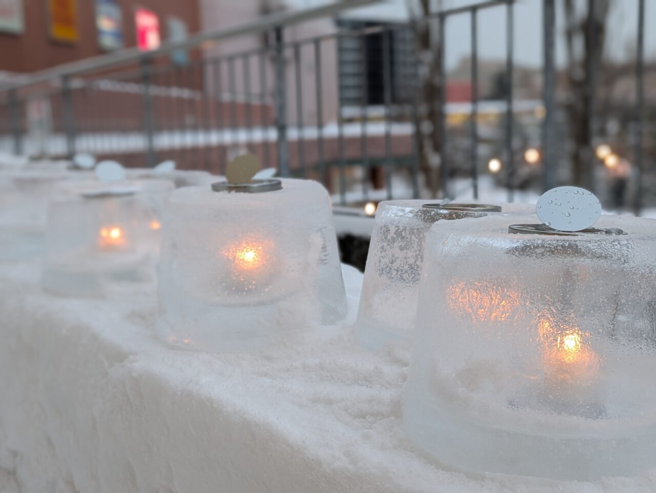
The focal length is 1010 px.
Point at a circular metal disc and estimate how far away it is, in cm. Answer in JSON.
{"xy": [464, 206], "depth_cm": 119.9}
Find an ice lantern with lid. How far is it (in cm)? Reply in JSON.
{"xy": [248, 264], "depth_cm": 127.9}
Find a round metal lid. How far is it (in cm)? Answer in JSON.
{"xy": [559, 232], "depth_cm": 98.7}
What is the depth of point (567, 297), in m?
0.93
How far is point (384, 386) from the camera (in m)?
1.11
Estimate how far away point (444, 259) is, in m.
0.99
